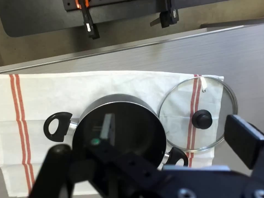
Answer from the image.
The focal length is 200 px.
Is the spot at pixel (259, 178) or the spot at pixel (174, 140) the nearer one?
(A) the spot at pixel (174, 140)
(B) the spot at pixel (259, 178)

(B)

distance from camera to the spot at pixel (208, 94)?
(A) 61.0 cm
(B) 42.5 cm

(A)

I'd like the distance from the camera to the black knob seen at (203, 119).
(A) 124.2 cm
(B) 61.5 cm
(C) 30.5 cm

(B)

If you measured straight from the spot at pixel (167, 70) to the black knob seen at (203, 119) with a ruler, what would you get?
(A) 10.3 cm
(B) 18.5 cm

(B)

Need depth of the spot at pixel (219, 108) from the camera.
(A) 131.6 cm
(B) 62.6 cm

(B)

